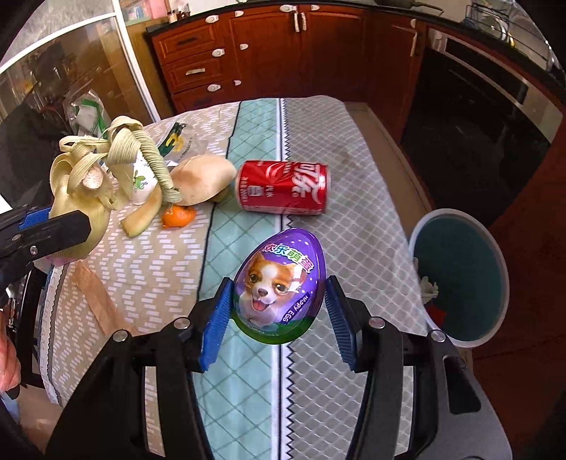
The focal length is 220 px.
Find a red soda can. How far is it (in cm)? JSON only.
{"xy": [283, 188], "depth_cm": 21.2}
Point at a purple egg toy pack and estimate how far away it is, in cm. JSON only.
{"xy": [279, 283], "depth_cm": 10.2}
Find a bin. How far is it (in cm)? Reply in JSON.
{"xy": [460, 272], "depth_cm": 33.5}
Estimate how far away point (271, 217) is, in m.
0.25
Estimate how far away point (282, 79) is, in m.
1.05
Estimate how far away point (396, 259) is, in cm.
20.2
